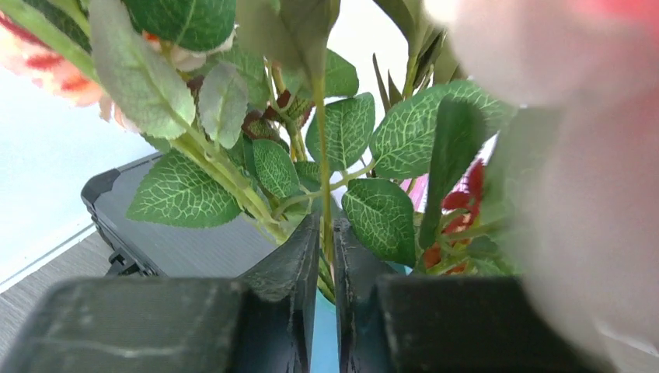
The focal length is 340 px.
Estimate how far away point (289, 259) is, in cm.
9.6
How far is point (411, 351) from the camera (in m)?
0.031
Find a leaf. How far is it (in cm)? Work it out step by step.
Location: (182, 200)
Endpoints: (145, 177), (208, 227)
Size in pixels = √((208 - 145)² + (227 - 177)²) = 80 px
True size ≈ 2.7 cm
Depth = focal length × true size / size in pixels = 340 × 2.7 / 80 = 11.5 cm
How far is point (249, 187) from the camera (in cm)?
12.3
